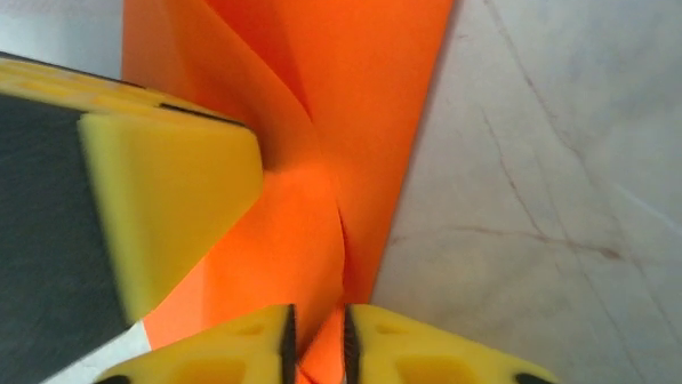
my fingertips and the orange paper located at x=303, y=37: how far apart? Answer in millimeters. 59 millimeters
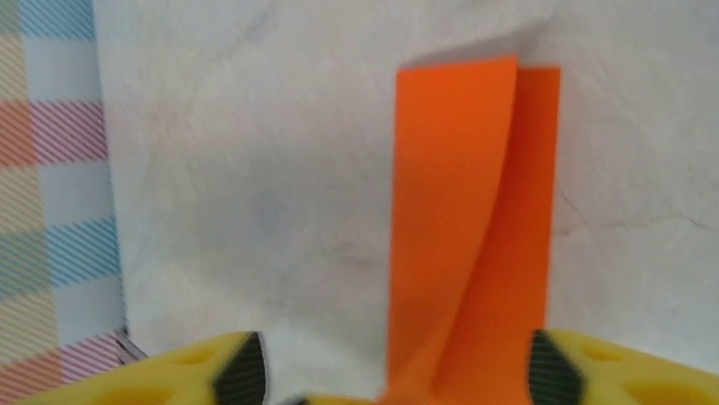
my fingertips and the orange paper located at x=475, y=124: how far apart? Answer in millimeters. 157 millimeters
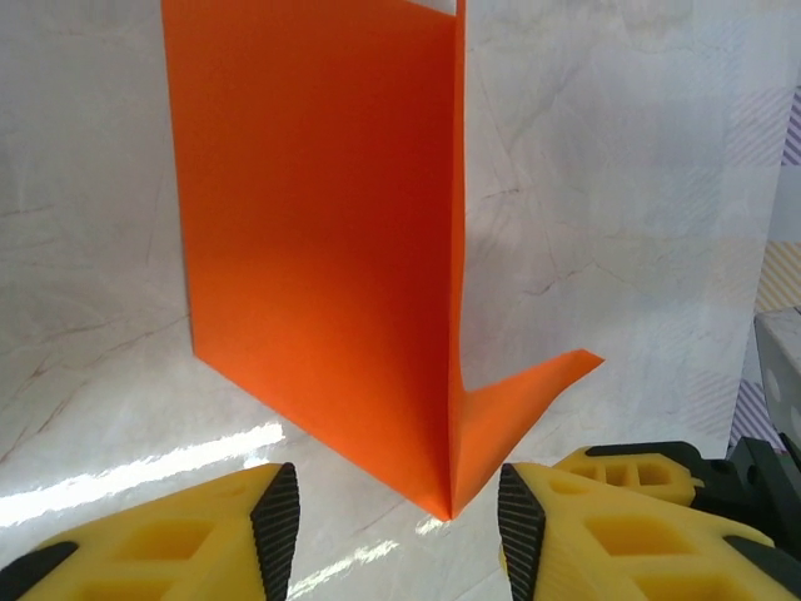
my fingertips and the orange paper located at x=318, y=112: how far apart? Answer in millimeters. 99 millimeters
